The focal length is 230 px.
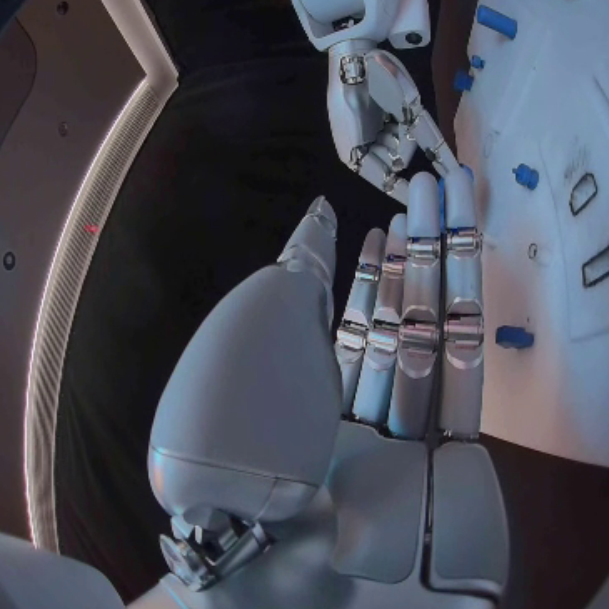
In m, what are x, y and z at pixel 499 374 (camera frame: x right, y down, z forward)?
(0.166, 0.051, 0.148)

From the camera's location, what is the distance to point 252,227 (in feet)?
2.350

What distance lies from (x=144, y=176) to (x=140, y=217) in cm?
19.7

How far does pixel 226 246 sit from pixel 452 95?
0.706 meters

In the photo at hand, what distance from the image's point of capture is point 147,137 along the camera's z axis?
916 millimetres

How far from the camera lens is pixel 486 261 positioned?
0.195m

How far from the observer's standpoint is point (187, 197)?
0.791 m

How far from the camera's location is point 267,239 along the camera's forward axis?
2.302ft

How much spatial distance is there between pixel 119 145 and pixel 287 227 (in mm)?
1032

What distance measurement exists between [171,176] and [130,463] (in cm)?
99.4

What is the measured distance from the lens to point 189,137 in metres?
0.842

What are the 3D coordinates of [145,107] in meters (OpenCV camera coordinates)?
(-0.874, -0.841, 0.865)

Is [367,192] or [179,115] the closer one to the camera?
[367,192]

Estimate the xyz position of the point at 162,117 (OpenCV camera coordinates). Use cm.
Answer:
(-77.6, -79.5, 91.6)

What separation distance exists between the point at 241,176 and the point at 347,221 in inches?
16.23

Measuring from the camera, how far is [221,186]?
765 mm

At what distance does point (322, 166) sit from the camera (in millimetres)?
697

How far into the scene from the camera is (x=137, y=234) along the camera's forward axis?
2.705ft

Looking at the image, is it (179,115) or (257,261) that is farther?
(179,115)

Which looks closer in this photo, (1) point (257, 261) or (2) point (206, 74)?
(1) point (257, 261)

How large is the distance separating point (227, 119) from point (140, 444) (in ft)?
3.702
